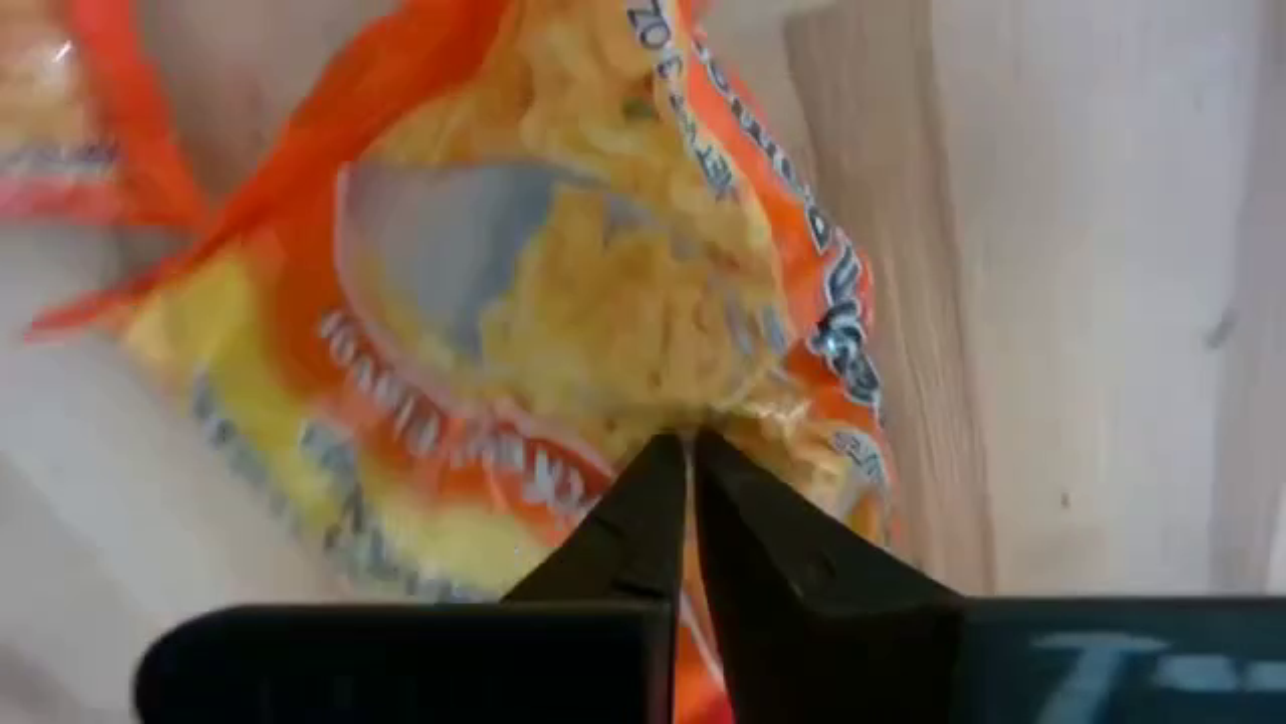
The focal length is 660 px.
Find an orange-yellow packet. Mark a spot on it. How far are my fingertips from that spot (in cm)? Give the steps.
Where the fingertips would meet: pixel (703, 470), depth ~ 10.9 cm
Orange-yellow packet: pixel (525, 270), depth ~ 8.9 cm
Forward = object depth - fingertip depth = 8.9 - 10.9 = -2.0 cm
Right of the fingertips ~ -2.6 cm
Down from the fingertips ~ -3.0 cm
Total distance = sqrt(forward**2 + right**2 + down**2) = sqrt((-2.0)**2 + (-2.6)**2 + (-3.0)**2) = 4.4 cm
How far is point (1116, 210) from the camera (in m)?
0.128
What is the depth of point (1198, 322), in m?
0.140
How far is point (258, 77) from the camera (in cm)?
10.7
